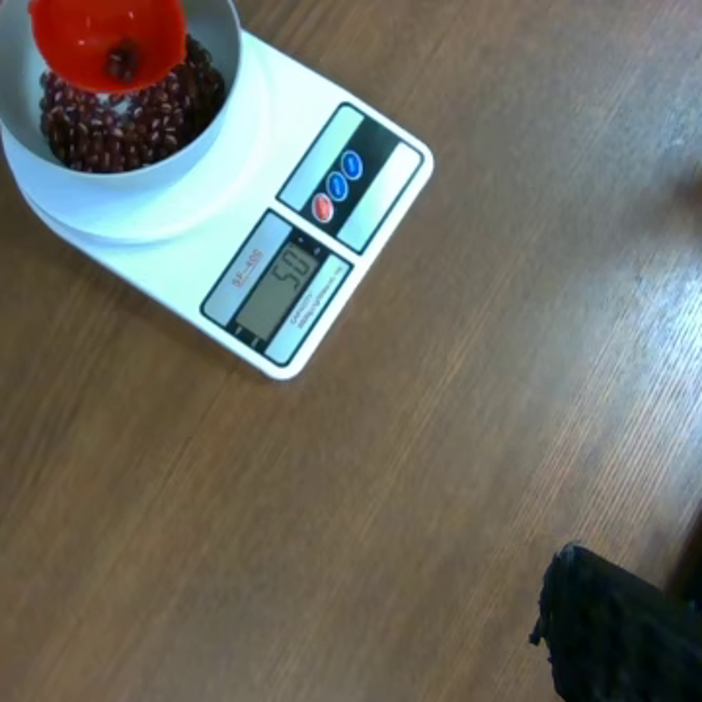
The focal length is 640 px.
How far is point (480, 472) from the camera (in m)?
0.335
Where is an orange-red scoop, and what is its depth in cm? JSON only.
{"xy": [112, 41], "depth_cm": 26.8}
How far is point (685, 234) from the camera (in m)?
0.349
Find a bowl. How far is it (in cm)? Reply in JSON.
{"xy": [12, 57], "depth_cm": 30.7}
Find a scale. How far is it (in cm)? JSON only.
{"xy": [246, 242], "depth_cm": 33.8}
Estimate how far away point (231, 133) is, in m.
0.332
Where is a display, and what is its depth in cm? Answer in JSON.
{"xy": [293, 270], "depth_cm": 33.8}
